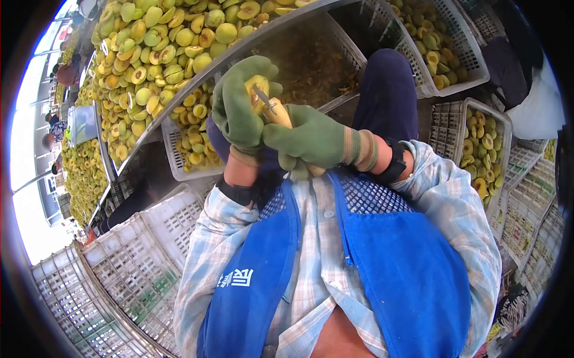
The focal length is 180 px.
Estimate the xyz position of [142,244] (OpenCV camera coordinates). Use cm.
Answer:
(-45.9, 22.7, 40.1)

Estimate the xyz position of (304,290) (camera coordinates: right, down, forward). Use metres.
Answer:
(0.012, 0.097, 0.128)

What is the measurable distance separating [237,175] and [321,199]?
0.128m

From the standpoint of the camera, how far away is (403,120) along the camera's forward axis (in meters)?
0.303

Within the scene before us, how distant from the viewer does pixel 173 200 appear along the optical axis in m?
0.583

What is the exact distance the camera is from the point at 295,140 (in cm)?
19.9

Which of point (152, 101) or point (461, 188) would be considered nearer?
point (461, 188)

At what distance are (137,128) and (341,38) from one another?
2.415ft

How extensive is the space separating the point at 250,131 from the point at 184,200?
1.866ft

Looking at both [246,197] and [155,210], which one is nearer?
[246,197]

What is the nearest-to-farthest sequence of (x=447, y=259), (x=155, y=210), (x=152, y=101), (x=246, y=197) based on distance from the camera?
1. (x=447, y=259)
2. (x=246, y=197)
3. (x=152, y=101)
4. (x=155, y=210)

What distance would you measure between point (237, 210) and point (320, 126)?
0.181 m

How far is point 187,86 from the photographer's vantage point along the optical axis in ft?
1.264

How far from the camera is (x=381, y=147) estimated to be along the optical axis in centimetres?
20.7

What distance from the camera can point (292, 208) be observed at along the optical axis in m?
0.213

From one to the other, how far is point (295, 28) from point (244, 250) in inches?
29.56

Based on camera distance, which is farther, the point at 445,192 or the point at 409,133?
the point at 409,133

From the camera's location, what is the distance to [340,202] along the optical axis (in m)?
0.185

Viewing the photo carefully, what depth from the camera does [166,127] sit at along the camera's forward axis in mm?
644

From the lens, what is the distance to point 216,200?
27.5cm

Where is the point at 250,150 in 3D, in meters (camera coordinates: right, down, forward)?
(-0.054, -0.030, 0.249)

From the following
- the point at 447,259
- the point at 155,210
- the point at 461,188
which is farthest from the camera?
the point at 155,210

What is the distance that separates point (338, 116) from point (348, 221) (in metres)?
0.639
